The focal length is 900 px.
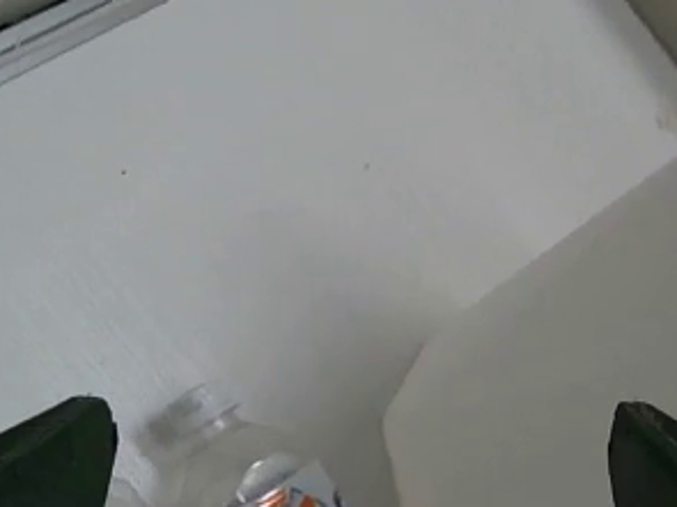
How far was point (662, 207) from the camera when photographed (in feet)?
1.03

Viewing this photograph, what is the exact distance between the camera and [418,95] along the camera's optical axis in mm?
615

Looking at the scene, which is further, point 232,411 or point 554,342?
point 232,411

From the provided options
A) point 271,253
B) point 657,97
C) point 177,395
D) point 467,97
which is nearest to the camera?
point 177,395

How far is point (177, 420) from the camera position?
1.402 feet

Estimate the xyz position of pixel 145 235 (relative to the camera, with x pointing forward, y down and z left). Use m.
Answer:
(0.494, -0.009, 0.103)

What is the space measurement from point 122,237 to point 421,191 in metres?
0.20

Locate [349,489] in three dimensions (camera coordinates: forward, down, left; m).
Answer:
(0.489, 0.130, -0.006)

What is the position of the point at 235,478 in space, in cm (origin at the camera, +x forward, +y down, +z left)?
(41.0, 10.3, 4.7)

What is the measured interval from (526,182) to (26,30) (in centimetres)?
33.2

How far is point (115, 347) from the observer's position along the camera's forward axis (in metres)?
0.46

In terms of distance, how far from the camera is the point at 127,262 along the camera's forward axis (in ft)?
1.59

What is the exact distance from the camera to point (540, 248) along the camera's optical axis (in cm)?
61.3

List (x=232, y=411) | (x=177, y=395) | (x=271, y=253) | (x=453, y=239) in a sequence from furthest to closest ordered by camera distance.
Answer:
(x=453, y=239) > (x=271, y=253) > (x=177, y=395) > (x=232, y=411)

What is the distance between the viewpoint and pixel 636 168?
68.6 cm

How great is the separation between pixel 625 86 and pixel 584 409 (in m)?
0.44

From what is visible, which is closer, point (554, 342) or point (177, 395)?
point (554, 342)

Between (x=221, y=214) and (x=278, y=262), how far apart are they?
0.04 metres

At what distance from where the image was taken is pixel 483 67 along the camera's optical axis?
650 millimetres

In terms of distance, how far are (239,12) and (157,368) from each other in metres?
0.23

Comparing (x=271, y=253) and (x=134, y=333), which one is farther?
(x=271, y=253)

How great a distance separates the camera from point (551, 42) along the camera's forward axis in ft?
2.27

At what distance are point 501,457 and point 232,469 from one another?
0.12 m
